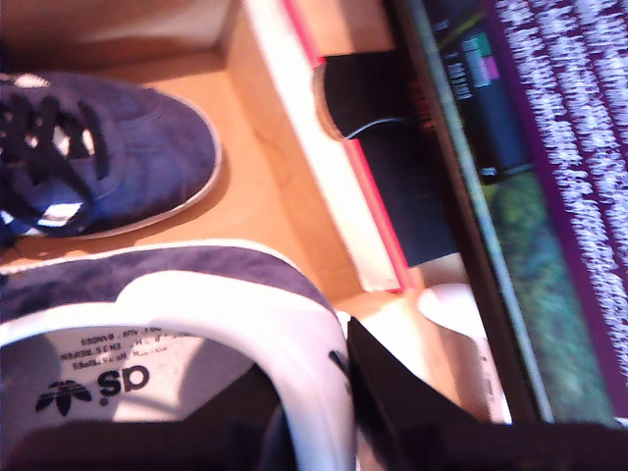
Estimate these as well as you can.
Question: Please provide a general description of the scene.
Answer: Dark blue shoes with pale edging lie in an open box with a brown interior and red edges. A curved white object crosses the foreground, with dark gripper parts along the bottom. On the right is a panel with white text on a purple background.

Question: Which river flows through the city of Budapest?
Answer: The Danube

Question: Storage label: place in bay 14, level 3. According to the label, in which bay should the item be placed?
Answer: Bay 14

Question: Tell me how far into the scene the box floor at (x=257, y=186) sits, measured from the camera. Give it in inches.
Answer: I'd estimate 12.9 inches.

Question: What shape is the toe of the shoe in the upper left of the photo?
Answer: The toe of the shoe is rounded.

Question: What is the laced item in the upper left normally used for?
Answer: Wearing on the foot

